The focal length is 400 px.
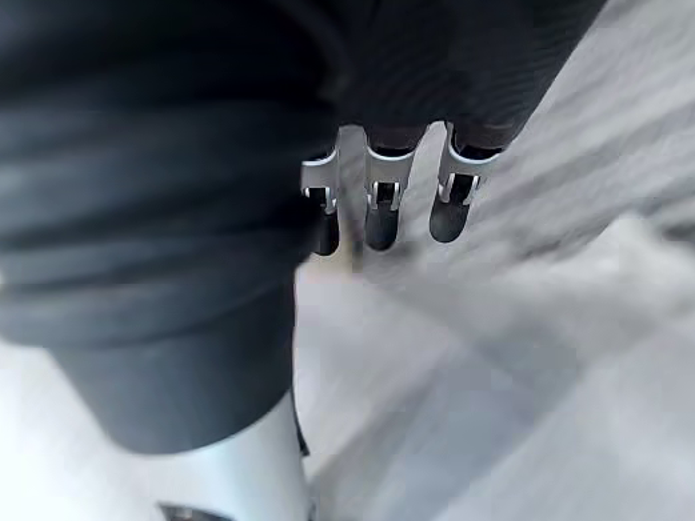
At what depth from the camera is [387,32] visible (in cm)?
6.4

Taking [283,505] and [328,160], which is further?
[328,160]

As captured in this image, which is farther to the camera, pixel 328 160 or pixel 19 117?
pixel 328 160

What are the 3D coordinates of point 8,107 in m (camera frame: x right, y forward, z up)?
(-0.032, 0.039, 0.015)

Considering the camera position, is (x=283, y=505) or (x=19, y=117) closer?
(x=19, y=117)

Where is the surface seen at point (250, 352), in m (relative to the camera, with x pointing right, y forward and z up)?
(-0.015, 0.062, -0.014)

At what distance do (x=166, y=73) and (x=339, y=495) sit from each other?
14.3cm

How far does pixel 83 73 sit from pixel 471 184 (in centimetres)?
15.1

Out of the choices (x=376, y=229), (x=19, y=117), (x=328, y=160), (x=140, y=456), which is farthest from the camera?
(x=376, y=229)

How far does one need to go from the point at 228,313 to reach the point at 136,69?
1.23 inches

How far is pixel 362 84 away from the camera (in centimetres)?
7.5

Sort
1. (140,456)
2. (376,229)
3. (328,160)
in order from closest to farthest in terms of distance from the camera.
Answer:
1. (140,456)
2. (328,160)
3. (376,229)

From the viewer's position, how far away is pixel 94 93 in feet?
0.133

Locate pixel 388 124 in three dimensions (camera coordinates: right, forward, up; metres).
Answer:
(0.010, 0.092, 0.031)

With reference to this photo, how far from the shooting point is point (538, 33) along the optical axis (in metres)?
0.072

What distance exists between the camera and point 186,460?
6.1 cm

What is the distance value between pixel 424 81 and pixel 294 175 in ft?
0.122

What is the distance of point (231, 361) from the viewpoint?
60 mm

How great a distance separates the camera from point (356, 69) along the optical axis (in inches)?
2.74

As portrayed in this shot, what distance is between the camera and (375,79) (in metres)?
0.075

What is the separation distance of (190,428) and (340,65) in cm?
5.9

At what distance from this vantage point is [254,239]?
55mm
